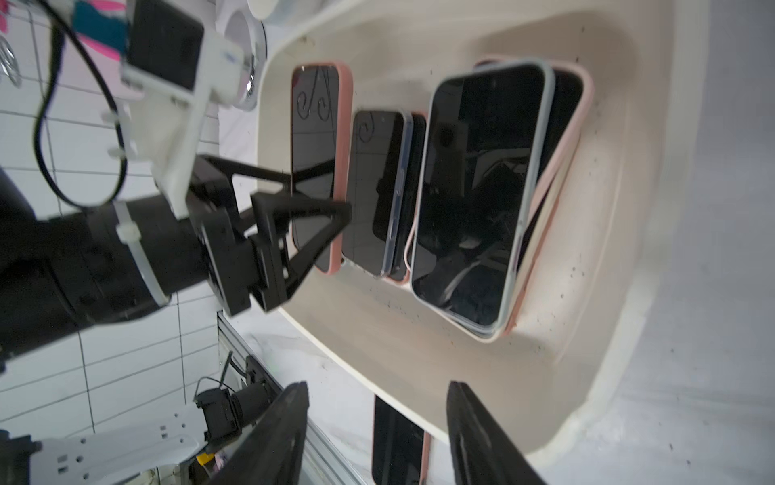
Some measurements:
Operator: Tell me whether the top pink-cased phone near column 345, row 74 is left or right of the end effector.
Robot: left
Operator: Give the along-axis distance from the fingertip plane to the top pink-cased phone near column 345, row 74. In cm, please. Digits only.
Robot: 16.9
Operator: Does pointing the jaws straight at the top pink-cased phone near column 345, row 74 require an upward or a downward shift in the gripper camera image?
Robot: up
